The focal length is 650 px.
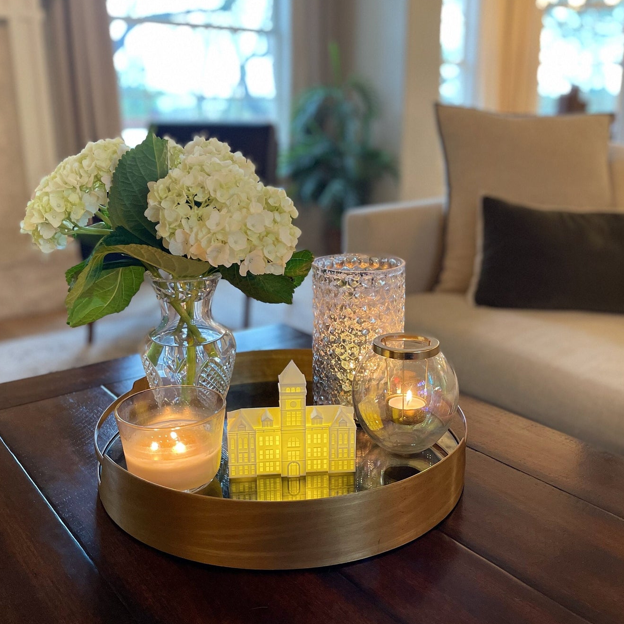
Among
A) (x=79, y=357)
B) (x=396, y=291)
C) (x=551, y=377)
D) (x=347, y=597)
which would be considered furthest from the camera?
(x=79, y=357)

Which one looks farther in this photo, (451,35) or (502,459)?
(451,35)

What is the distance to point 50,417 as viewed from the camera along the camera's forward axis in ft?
3.51

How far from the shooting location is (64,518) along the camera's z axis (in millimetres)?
781

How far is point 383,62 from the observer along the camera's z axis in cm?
417

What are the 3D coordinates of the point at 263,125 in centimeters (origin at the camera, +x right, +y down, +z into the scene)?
(-23, -91, 315)

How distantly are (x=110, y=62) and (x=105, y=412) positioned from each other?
3.00 m

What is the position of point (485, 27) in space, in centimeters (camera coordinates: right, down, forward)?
(134, -219, 500)

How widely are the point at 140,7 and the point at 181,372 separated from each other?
3.45 meters

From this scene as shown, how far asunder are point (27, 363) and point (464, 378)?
5.90 feet

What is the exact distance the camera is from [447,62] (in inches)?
192

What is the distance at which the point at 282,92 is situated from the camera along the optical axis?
436 centimetres

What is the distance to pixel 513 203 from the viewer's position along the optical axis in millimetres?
1832

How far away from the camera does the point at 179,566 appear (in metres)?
0.69

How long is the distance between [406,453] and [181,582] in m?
0.34

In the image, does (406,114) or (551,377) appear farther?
(406,114)

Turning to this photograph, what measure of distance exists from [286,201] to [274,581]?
0.44 metres

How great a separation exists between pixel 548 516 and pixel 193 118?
12.3 ft

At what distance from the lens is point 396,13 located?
4004 millimetres

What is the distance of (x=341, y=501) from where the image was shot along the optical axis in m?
0.69

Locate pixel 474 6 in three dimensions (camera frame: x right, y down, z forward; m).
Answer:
(1.23, -2.32, 4.93)

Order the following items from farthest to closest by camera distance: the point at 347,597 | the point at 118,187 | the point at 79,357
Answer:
the point at 79,357, the point at 118,187, the point at 347,597

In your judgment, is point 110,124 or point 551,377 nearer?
point 551,377
